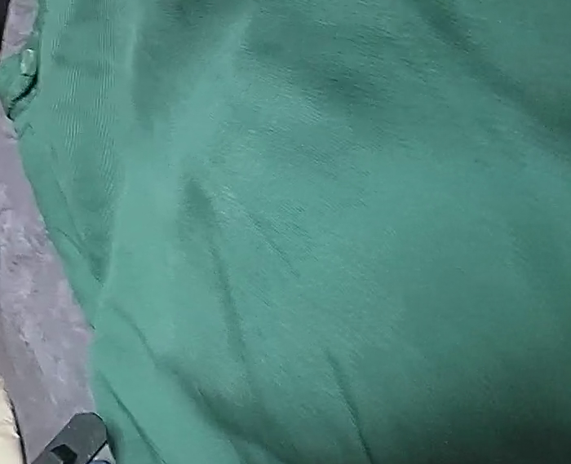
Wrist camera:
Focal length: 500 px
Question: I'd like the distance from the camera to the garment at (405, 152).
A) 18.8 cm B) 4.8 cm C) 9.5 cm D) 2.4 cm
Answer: C

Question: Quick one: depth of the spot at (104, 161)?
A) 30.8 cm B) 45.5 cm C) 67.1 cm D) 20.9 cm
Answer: D

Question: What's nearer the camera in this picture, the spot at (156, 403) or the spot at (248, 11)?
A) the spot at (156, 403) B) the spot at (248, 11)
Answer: B

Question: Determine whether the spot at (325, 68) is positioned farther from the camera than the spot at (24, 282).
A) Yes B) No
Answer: B

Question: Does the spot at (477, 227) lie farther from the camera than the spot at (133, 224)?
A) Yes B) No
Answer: B

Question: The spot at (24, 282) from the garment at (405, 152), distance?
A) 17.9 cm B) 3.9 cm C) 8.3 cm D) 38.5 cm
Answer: D

